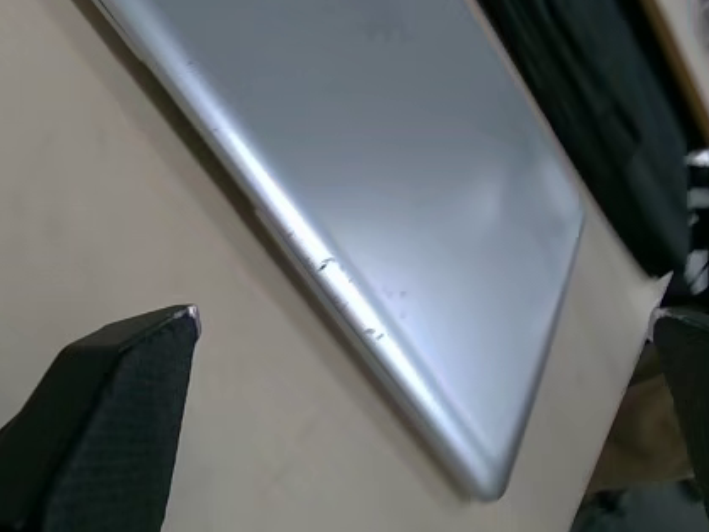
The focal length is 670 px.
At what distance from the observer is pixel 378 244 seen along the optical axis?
0.21 meters

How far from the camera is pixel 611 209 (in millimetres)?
477

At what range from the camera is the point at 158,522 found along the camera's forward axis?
85 mm

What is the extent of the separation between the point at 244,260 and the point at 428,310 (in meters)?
0.07

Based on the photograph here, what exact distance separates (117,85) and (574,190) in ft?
1.03

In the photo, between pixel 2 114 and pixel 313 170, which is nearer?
pixel 2 114

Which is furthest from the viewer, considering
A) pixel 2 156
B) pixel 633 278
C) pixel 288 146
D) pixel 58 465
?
pixel 633 278

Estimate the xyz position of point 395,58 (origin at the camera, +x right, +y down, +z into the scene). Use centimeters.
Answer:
(1.7, -8.5, 27.3)

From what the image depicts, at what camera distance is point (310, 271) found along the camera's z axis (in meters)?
0.18

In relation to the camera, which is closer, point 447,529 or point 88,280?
point 88,280

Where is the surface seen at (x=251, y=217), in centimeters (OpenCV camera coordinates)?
(-2.8, -1.4, 18.5)

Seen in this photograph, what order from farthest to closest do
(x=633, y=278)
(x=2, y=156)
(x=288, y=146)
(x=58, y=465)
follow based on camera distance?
(x=633, y=278), (x=288, y=146), (x=2, y=156), (x=58, y=465)

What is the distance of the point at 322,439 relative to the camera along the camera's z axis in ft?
0.58

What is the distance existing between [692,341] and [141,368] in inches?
2.87

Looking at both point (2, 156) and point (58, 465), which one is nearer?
point (58, 465)

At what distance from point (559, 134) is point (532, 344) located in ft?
0.76

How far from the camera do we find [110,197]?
0.15 m

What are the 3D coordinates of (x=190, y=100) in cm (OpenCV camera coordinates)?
(-4.2, -4.2, 17.1)

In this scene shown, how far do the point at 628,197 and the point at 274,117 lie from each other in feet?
1.17

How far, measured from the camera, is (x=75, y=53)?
16.0 centimetres

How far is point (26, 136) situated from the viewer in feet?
0.47

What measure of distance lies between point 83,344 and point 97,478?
0.02 metres

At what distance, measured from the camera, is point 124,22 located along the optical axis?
164 millimetres
